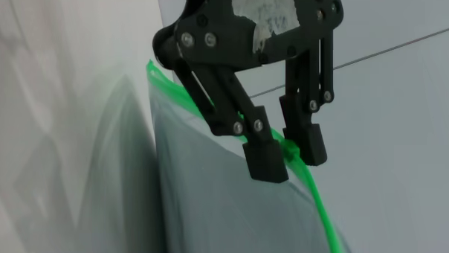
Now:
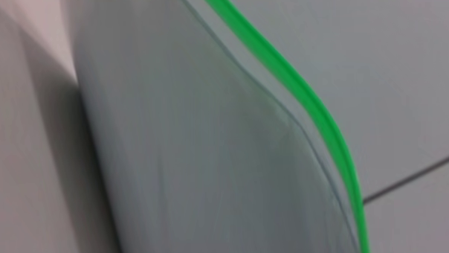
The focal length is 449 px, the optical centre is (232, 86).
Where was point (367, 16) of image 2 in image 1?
out of view
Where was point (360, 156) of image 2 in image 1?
out of view
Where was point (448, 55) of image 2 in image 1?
out of view
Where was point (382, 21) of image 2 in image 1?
out of view
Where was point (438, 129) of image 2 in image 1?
out of view
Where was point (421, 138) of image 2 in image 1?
out of view
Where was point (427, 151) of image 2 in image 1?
out of view
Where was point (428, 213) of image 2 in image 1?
out of view
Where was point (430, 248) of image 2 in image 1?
out of view
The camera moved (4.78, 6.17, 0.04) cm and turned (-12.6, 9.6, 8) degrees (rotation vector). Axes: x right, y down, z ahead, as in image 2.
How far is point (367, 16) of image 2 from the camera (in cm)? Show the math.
In image 1: out of view, so can't triangulate
Depth by eye ≈ 47.2 cm
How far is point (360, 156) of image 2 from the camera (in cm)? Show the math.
In image 1: out of view, so can't triangulate
Depth by eye ≈ 41.2 cm
